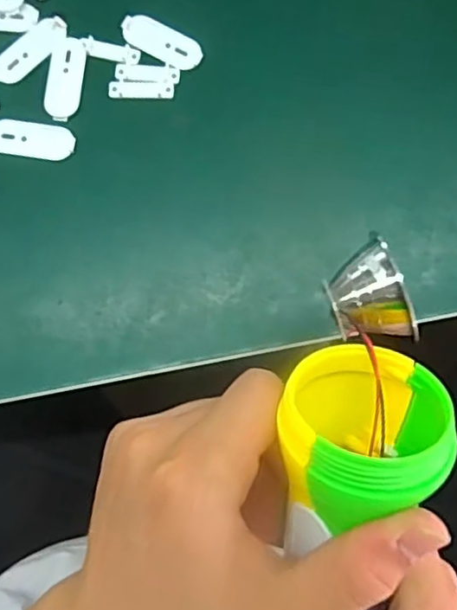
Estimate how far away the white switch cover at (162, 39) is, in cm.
35.3
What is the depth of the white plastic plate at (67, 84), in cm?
34.8
